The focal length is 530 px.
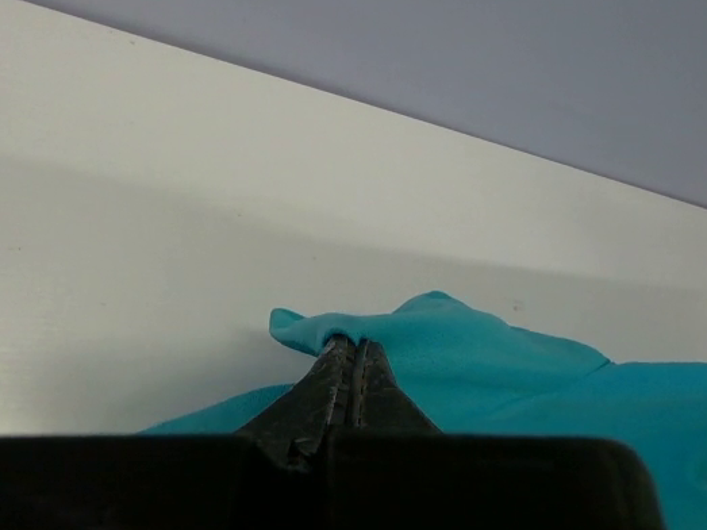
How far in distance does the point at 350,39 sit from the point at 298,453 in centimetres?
32.5

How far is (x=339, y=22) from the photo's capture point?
0.334 metres

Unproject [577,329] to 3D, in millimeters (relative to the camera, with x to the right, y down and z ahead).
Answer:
(191, 55, 441)

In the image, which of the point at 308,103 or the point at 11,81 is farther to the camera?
the point at 308,103

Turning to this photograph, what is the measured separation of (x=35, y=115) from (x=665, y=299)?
1.780ft

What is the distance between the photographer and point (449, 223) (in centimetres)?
40.6

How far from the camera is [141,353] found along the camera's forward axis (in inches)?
10.96

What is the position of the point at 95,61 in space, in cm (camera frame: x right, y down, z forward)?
(-14.7, -11.6, 31.4)

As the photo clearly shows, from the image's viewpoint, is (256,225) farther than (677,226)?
No

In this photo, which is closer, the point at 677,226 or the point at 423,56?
the point at 423,56

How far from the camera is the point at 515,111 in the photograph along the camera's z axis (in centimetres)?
42.3

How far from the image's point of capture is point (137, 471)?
32mm

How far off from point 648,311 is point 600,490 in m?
0.538

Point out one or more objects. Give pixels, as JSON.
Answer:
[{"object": "teal cloth", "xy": [487, 364]}]

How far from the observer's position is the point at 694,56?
36.4 centimetres

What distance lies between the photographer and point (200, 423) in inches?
10.48

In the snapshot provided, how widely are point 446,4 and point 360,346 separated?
0.260m

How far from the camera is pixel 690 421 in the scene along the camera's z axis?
372 mm
